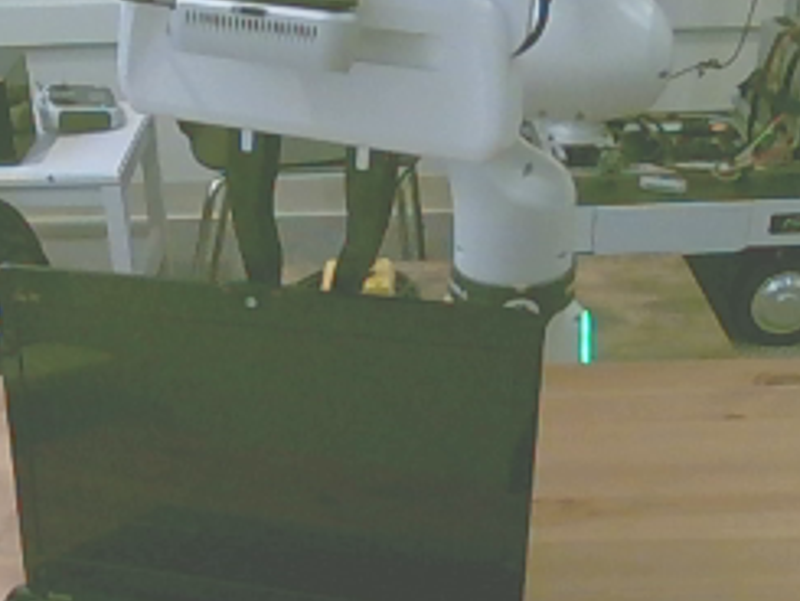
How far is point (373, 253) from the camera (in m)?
0.63
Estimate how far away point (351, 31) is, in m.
0.58
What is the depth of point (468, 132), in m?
0.57
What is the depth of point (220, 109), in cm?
61.4
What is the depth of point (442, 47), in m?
0.56
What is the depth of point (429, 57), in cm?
56.7
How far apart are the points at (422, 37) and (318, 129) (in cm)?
6.6
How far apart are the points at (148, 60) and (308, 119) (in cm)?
8.8
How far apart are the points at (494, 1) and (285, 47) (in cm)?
10.1
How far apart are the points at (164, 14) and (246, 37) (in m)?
0.04
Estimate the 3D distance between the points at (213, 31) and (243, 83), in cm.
2.8
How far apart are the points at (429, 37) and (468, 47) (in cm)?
2.0
